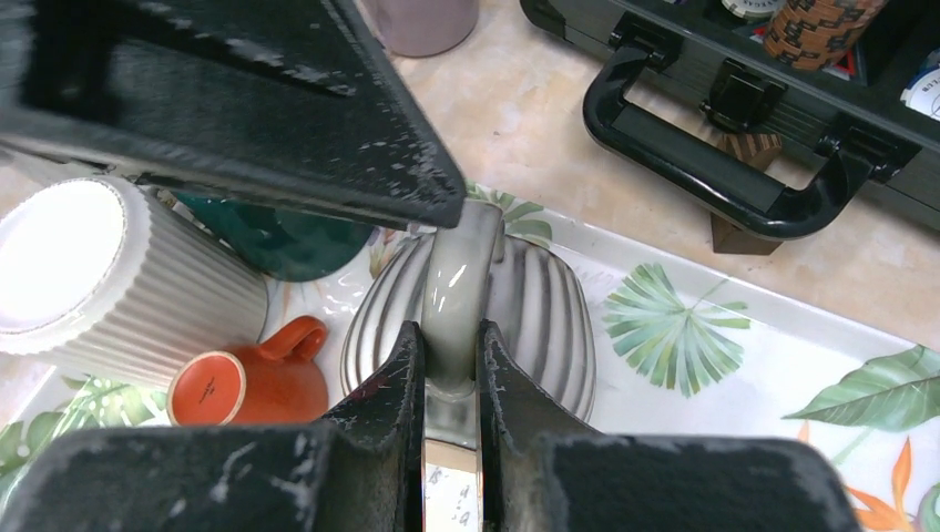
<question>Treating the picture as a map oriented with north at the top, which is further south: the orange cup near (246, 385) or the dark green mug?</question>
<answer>The orange cup</answer>
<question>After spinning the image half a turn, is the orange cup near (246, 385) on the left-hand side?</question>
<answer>No</answer>
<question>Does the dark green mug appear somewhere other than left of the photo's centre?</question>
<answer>No</answer>
